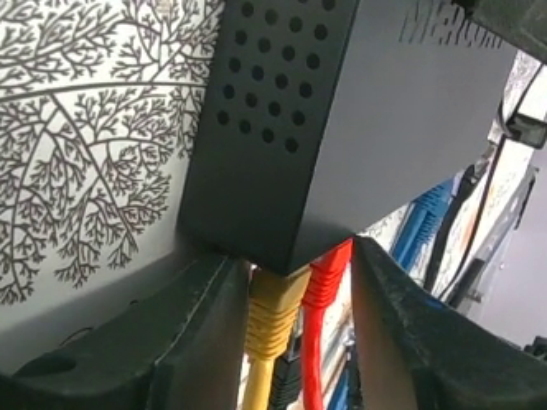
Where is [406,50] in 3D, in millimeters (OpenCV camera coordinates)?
(28, -32, 133)

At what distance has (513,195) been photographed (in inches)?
24.75

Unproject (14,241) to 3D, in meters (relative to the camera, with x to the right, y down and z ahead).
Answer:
(-0.037, 0.005, 0.094)

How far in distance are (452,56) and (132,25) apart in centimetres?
9.6

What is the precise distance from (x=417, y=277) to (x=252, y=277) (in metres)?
0.238

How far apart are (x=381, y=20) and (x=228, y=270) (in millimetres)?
53

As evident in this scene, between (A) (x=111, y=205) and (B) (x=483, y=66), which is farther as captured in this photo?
(B) (x=483, y=66)

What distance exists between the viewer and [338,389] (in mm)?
295

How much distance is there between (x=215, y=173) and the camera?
12.3cm

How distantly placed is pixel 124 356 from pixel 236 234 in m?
0.049

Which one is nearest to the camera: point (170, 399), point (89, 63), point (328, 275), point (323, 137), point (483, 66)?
point (170, 399)

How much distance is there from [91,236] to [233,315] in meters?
0.028

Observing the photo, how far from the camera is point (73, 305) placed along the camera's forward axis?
111 millimetres

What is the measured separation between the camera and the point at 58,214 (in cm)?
10.0

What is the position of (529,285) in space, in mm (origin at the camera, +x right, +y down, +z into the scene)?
(311, 98, 774)

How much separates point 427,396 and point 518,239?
2.452 ft

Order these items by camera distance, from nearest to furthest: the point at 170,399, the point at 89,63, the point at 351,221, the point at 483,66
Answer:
the point at 170,399, the point at 89,63, the point at 351,221, the point at 483,66

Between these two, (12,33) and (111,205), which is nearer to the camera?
(12,33)

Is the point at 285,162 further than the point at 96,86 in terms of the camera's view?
Yes

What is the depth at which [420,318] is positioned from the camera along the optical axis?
0.093m

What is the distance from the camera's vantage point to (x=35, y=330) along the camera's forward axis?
10.6 centimetres

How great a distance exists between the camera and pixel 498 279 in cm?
79.2

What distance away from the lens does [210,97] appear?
0.119 m
